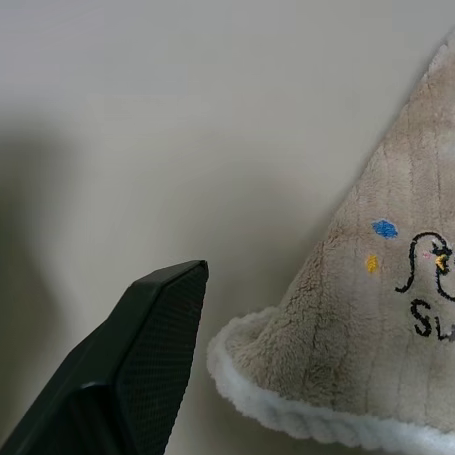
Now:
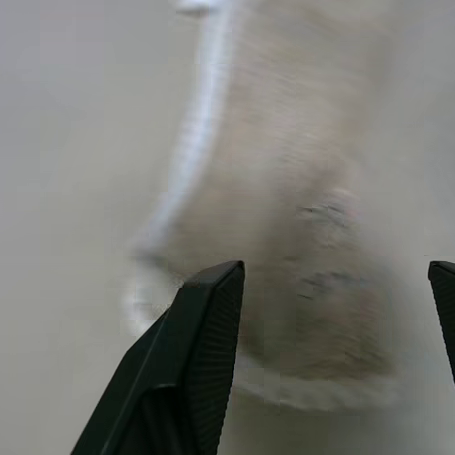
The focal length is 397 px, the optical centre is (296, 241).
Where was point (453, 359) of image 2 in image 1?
on the gripper
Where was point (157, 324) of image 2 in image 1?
on the gripper
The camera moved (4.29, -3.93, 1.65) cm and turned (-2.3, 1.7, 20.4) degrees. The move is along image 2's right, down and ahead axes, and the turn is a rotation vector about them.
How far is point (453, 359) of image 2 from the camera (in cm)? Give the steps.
In image 1: it moves with the camera, so can't triangulate
Estimated depth: about 9.0 cm
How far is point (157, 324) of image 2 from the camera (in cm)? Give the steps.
In image 1: it moves with the camera, so can't triangulate
Estimated depth: about 6.9 cm
